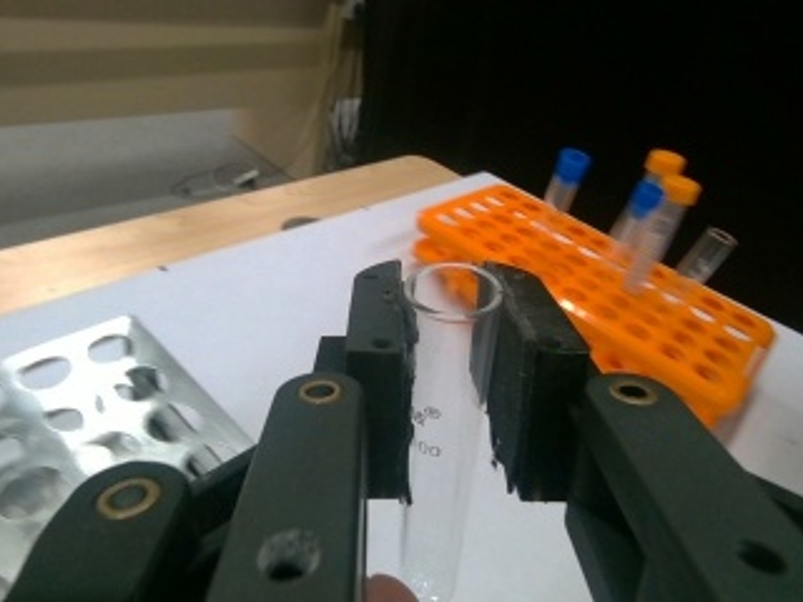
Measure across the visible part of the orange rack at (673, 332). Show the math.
Actual size: about 24.2 cm
Opposite edges: (428, 209), (752, 380)
Size in pixels = sqrt((752 - 428)^2 + (380 - 209)^2) = 366 px
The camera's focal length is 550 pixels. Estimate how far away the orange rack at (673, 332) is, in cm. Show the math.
Depth = focal length * actual size / size in pixels = 550 * 24.2 / 366 = 36.4 cm
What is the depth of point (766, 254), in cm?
95.3
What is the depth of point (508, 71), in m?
1.261
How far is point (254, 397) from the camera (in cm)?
30.4
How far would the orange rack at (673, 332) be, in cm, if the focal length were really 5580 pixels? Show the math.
Depth = focal length * actual size / size in pixels = 5580 * 24.2 / 366 = 369.0 cm
